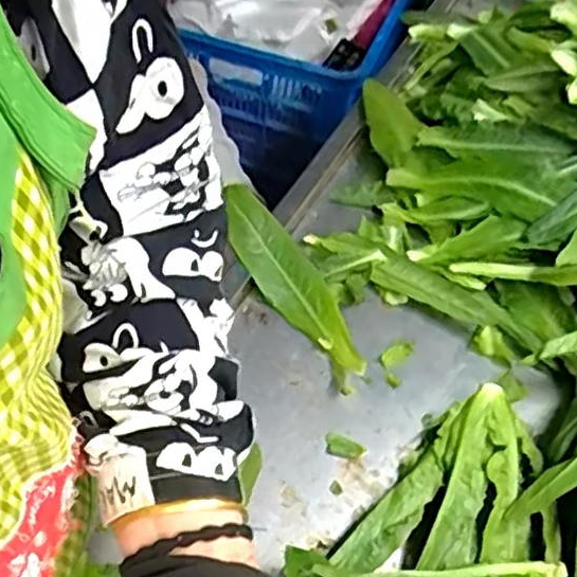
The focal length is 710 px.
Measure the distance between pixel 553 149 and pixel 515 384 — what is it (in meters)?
0.201

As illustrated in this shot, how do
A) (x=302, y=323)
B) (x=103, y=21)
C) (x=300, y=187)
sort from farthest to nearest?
(x=300, y=187) > (x=302, y=323) > (x=103, y=21)

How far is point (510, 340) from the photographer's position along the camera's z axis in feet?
1.944

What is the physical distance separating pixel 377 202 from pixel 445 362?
0.174 metres

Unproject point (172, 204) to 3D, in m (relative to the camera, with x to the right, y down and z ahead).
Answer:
(-0.058, -0.039, 0.356)

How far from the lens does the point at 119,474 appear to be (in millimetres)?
309

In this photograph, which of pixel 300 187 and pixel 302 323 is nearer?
pixel 302 323

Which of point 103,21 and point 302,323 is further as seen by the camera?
point 302,323

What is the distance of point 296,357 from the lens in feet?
1.842

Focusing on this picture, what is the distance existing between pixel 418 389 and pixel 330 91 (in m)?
0.742

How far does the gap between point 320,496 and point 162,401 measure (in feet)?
0.687

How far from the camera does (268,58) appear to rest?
4.074 feet

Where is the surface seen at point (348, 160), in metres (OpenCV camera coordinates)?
(0.055, -0.117, 0.722)

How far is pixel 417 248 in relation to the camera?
63.1 centimetres

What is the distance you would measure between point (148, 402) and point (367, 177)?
0.433 metres

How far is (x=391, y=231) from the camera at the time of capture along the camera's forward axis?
0.639 metres

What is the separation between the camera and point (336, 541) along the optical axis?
1.505 ft

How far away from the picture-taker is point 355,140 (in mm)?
736

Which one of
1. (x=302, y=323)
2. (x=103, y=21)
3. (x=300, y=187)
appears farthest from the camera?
(x=300, y=187)

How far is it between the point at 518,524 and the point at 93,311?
314 millimetres

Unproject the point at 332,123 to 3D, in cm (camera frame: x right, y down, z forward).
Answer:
(6.6, -25.8, 123.4)

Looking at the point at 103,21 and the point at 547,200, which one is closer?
the point at 103,21

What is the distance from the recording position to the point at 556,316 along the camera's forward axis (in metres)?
0.609
